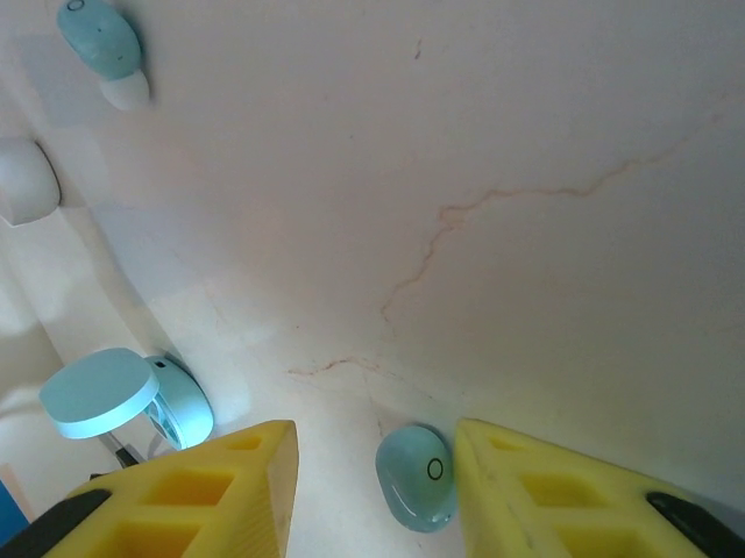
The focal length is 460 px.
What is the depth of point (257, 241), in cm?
11.7
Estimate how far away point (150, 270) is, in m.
0.189
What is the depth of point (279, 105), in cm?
8.9
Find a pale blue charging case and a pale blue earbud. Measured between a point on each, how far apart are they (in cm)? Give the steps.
Pale blue charging case: pixel (99, 392), depth: about 18.6 cm
Pale blue earbud: pixel (101, 37), depth: about 10.8 cm
Difference across the image: about 11.4 cm
Depth difference = 18.6 - 10.8 = 7.8 cm
Total distance = sqrt(difference across the image^2 + depth difference^2) = sqrt(11.4^2 + 7.8^2) = 13.8 cm
